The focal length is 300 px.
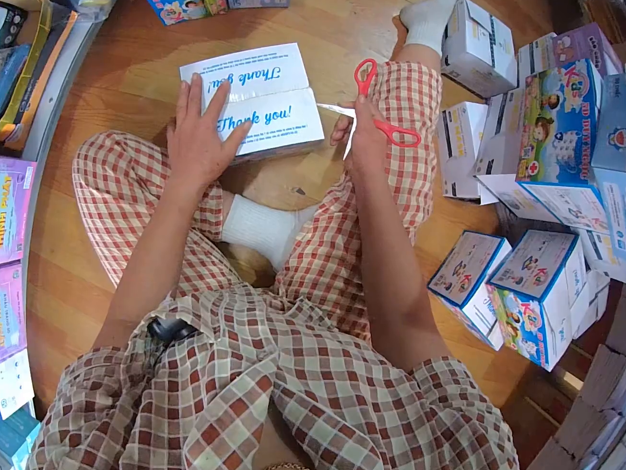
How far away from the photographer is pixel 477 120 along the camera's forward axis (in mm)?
466

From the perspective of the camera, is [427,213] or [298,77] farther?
[427,213]

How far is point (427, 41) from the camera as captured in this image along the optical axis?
0.495 m

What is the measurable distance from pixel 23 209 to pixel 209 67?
15.91 inches

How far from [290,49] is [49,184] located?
583 millimetres

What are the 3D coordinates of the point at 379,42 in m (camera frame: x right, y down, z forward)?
(0.164, -0.424, 0.541)

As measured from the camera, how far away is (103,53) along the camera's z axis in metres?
0.435

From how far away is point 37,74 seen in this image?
10.34 inches

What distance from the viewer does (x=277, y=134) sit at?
0.400 metres

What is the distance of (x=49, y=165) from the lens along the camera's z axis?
0.449 metres

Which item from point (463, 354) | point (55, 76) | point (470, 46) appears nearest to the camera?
point (55, 76)

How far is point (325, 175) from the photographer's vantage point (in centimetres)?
56.1

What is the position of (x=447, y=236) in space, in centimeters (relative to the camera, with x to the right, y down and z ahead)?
(30.3, 0.1, 61.2)

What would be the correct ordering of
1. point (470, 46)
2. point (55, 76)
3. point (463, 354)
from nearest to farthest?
point (55, 76) < point (470, 46) < point (463, 354)

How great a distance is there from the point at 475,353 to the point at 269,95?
797 mm

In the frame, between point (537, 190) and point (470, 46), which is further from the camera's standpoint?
point (470, 46)

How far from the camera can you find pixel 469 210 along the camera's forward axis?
0.618m

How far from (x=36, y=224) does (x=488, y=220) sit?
3.565 ft

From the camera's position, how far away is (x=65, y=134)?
0.450 metres

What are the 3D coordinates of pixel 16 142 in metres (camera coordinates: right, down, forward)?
(-0.489, -0.173, 0.288)

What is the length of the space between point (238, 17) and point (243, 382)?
0.649m

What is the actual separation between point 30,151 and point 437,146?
0.820 meters

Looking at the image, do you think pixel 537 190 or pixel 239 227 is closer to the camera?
pixel 537 190
